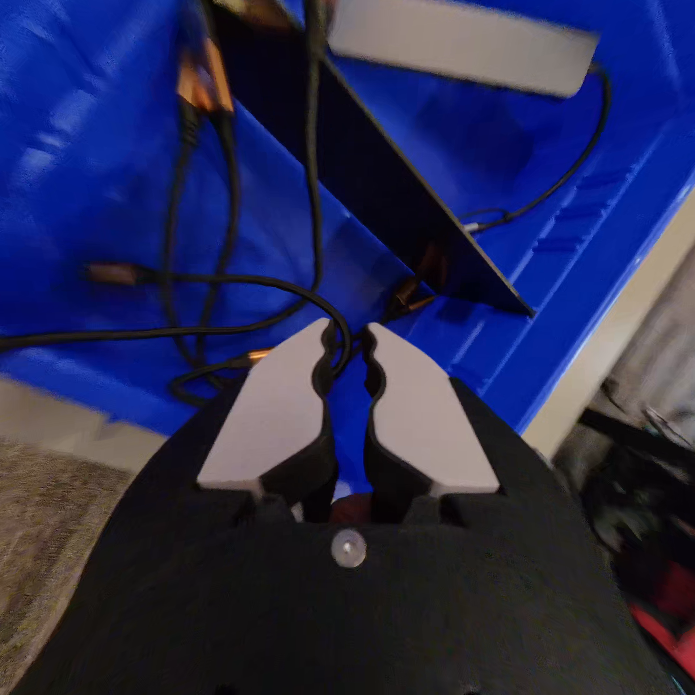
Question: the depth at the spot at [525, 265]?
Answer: 17.7 cm

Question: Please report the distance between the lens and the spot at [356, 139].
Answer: 11.6 cm

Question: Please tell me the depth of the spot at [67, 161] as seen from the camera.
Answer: 10.1 cm

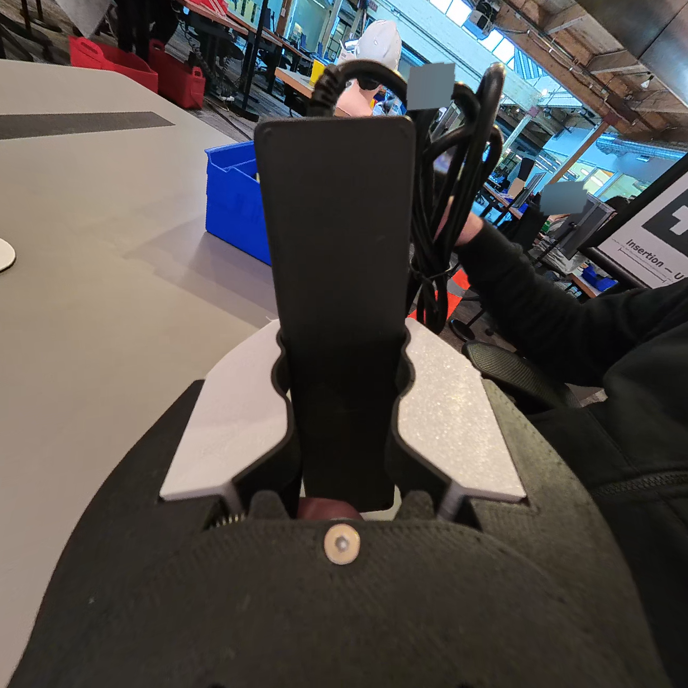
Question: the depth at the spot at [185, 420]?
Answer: 7.6 cm

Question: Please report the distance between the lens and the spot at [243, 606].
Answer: 4.2 cm

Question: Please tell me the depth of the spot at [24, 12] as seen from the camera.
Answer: 211.6 cm

